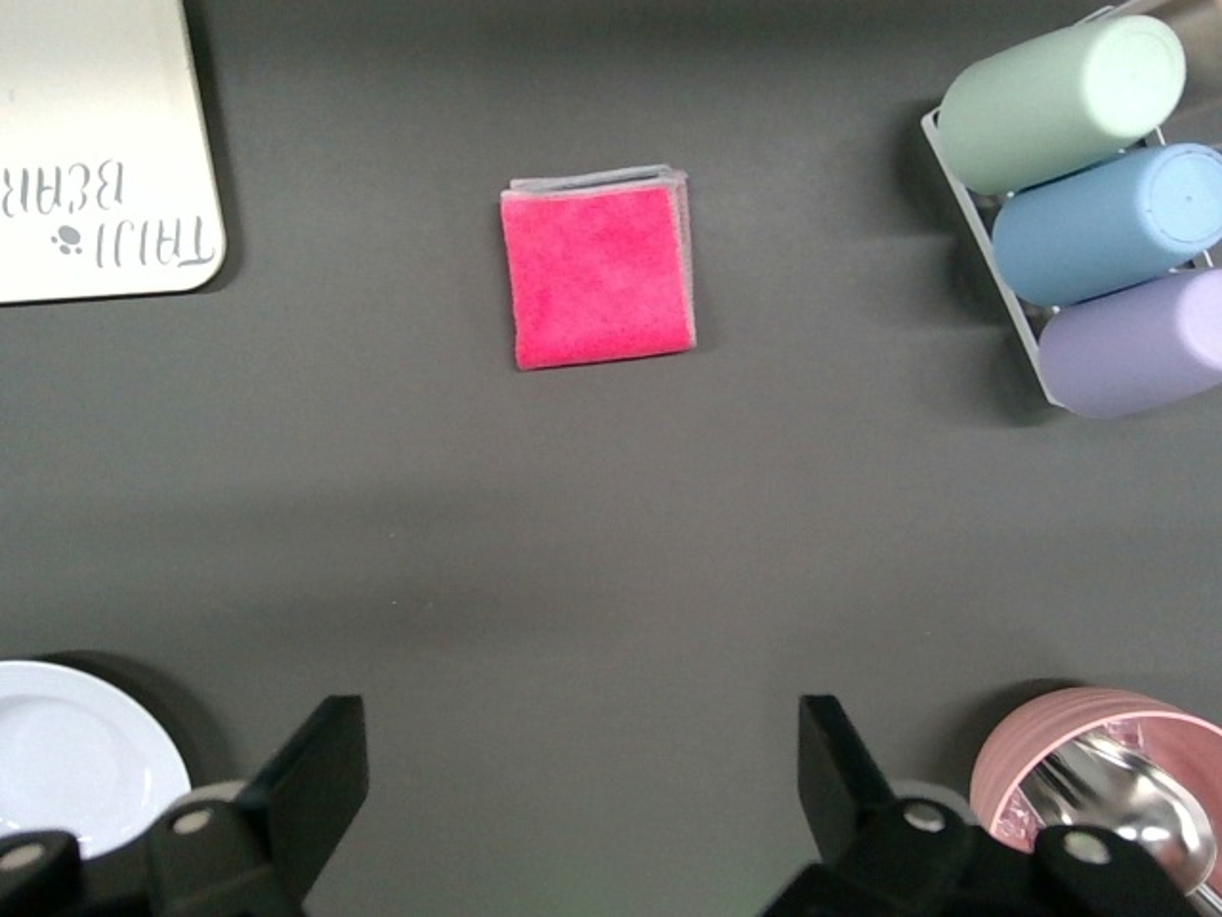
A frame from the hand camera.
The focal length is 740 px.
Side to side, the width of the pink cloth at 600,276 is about 117 millimeters.
